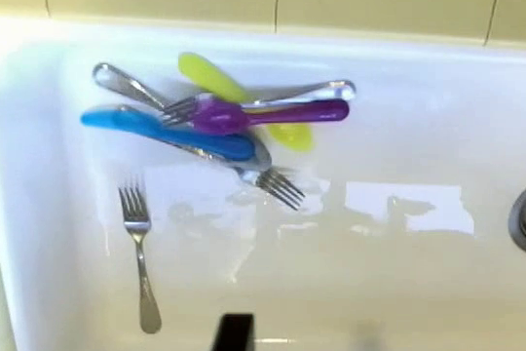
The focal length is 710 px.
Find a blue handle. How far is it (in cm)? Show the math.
Pixel: (123, 119)
Edge pixels: (85, 112), (254, 152)
Size in the image = √((254 - 85)² + (152 - 112)²) = 174 px
True size ≈ 17.0 cm
Distance = focal length · true size / size in the image = 710 · 17.0 / 174 = 69.4 cm
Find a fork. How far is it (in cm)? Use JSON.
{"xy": [135, 214], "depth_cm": 77.1}
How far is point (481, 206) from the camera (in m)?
0.811
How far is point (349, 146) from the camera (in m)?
0.756
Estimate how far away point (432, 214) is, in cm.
81.1
